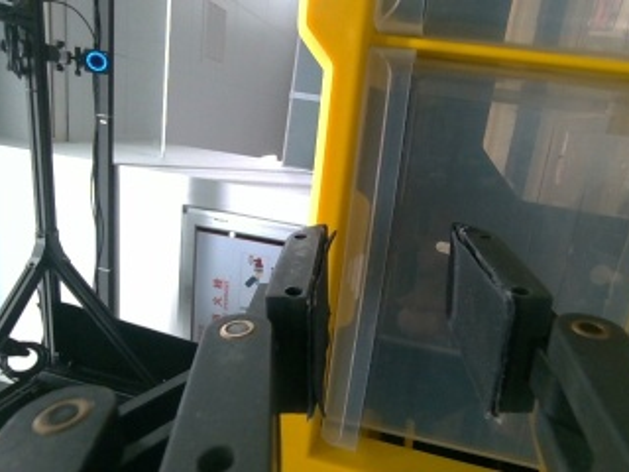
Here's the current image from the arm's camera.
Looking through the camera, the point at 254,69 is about 107.7 in away.
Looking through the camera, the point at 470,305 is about 3.4 in away.
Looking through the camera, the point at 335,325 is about 4.8 in away.
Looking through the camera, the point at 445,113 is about 4.3 in away.
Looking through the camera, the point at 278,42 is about 115.6 in away.
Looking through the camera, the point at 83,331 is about 56.1 in away.
